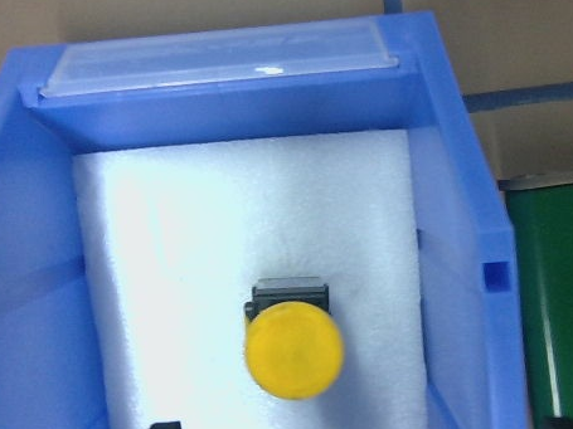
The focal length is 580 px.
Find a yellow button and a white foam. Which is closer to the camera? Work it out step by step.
Yellow button: pixel (296, 346), depth ≈ 22.2 cm
White foam: pixel (187, 224), depth ≈ 29.7 cm
Depths: 22.2 < 29.7
Answer: yellow button
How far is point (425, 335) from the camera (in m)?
0.30
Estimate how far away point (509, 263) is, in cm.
18.8
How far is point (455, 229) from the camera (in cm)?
21.7
